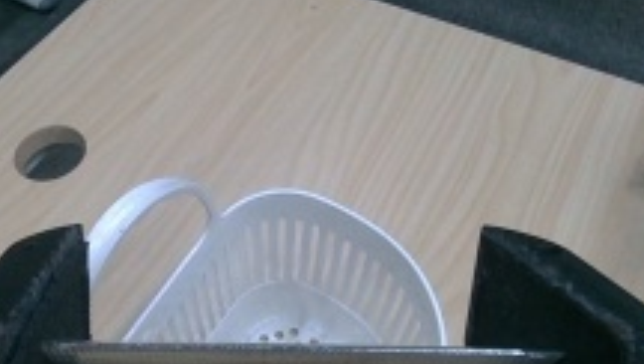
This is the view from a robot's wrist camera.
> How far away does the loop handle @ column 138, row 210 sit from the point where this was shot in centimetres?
20.9 cm
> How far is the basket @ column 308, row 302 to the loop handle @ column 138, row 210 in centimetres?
15.3 cm
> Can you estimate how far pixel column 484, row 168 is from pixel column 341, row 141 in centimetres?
9.2 cm
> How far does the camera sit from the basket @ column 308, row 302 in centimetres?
34.2 cm
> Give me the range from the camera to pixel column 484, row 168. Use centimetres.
43.2 cm
